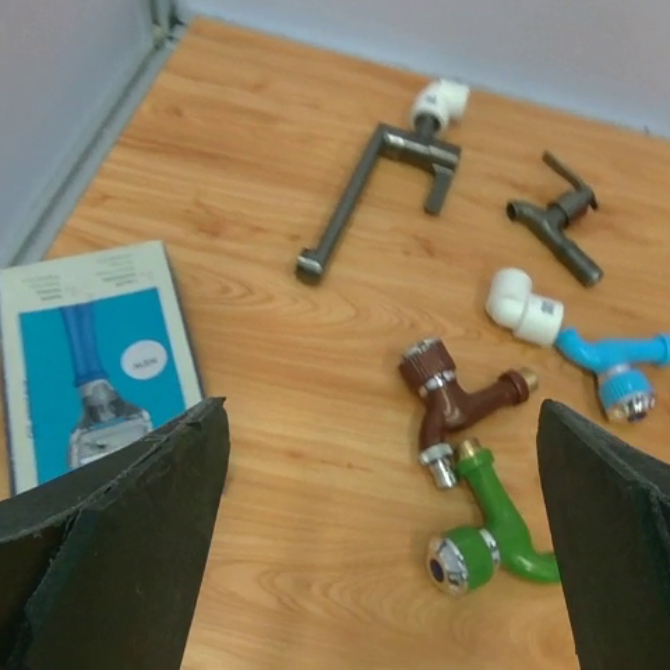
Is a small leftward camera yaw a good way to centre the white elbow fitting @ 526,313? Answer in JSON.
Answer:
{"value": "no"}
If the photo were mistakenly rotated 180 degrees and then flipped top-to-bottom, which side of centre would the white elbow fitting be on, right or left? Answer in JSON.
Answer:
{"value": "left"}
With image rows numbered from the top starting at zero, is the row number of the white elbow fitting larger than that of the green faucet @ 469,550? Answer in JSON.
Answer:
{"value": "no"}
